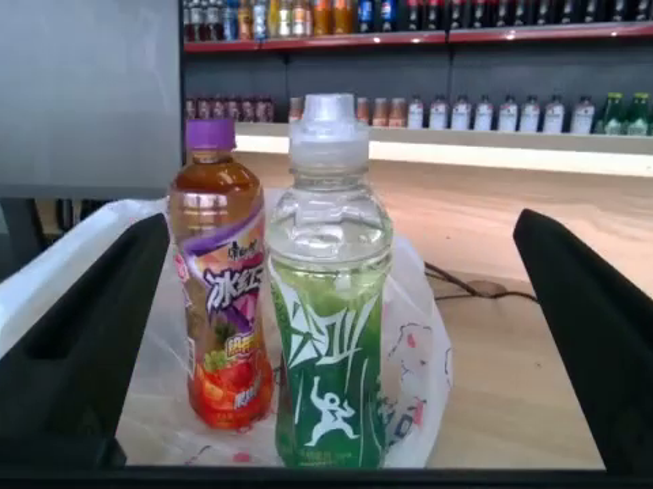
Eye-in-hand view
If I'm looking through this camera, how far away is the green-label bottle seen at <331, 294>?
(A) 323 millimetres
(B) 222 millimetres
(B)
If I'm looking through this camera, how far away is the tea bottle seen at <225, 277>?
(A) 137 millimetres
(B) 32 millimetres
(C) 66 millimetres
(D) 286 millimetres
(D)
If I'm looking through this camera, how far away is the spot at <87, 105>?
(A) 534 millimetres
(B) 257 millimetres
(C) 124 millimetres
(A)
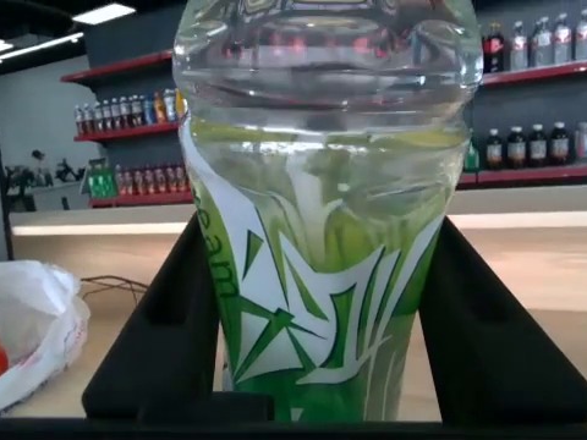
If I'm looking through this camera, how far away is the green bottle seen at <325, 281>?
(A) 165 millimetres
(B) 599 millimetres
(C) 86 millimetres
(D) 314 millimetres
(C)
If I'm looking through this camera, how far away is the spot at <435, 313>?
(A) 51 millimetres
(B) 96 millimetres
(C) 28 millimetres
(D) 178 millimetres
(B)
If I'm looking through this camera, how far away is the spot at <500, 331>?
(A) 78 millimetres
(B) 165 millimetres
(A)
